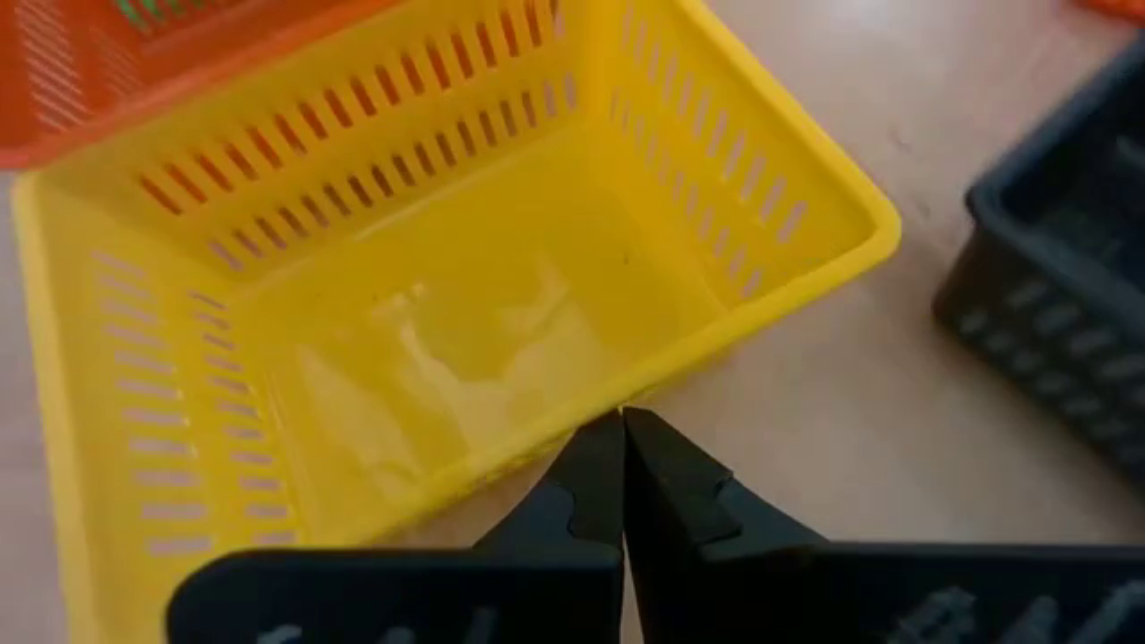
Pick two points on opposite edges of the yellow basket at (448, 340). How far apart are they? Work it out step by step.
Real size ≈ 14.7 cm
Edge pixels: (46, 443), (800, 109)
Size in the image = √((800 - 46)² + (443 - 109)²) = 825 px
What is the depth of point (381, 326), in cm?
16.7
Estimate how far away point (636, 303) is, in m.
0.16
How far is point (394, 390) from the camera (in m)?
0.16
